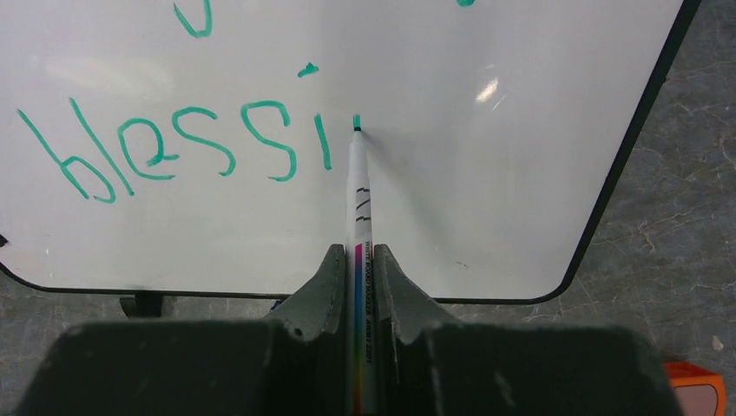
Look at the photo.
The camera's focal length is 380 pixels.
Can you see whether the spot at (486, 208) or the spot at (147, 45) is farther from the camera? The spot at (486, 208) is further away.
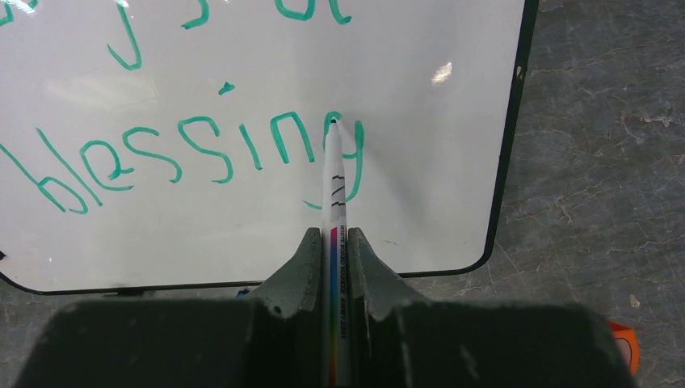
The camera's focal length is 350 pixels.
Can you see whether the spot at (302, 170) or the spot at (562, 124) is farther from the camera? The spot at (562, 124) is further away.
